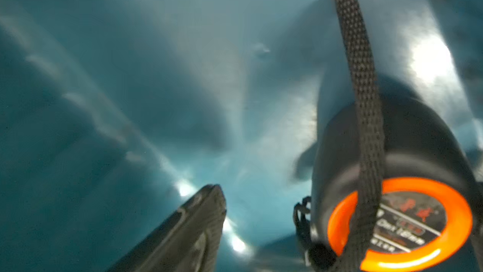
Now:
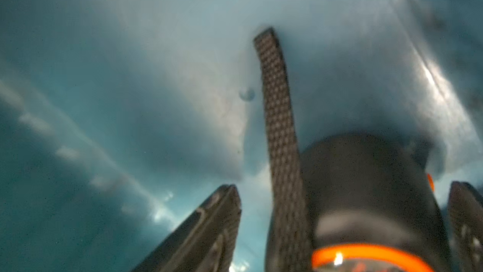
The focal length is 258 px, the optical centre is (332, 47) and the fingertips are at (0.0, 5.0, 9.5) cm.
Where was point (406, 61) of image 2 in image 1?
[410, 29]
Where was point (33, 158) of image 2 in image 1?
[42, 97]
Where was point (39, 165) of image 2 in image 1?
[48, 104]
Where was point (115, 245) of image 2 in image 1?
[122, 187]
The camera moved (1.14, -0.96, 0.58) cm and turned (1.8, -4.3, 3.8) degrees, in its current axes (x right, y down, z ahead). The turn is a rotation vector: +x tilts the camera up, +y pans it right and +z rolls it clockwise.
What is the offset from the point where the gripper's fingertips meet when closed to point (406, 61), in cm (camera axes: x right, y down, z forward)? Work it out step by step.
Same point in image 1: (410, 29)
Lens distortion: small, but non-square pixels can throw off triangulation
Depth ≈ 8.7 cm
Right of the camera = (x − centre x) × depth ÷ focal length = (406 − 332) × 8.7 ÷ 258 = 2.5 cm
Down from the camera = (y − centre y) × depth ÷ focal length = (61 − 47) × 8.7 ÷ 258 = 0.5 cm
From the fingertips = (right, down, depth) − fingertips = (2.5, 0.5, 8.7) − (0.0, 5.0, 9.5) = (2.5, -4.5, -0.8) cm
Between the fingers? no
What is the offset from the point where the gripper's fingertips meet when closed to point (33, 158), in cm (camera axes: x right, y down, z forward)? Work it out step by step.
Same point in image 1: (42, 97)
Lens distortion: small
Corrected for the turn = (42, 97) rotated by (-1.8, 4.3, -3.8) degrees = (84, 119)
Parallax in x = 84 − 33 = 51 px
Pixels from centre = 84 − 332 = -248 px
Depth = (focal length × move right − pixels from centre × move ahead) ÷ parallax = (258 × 1.14 − (-248) × 0.58) ÷ 51 = (294.12 − (-143.84)) ÷ 51 = 437.96 ÷ 51 = 8.6 cm
Right of the camera ≈ -10.0 cm
Down from the camera ≈ 3.5 cm
From the fingertips = (right, down, depth) − fingertips = (-10.0, 3.5, 8.6) − (0.0, 5.0, 9.5) = (-10.0, -1.5, -0.9) cm
Between the fingers? no
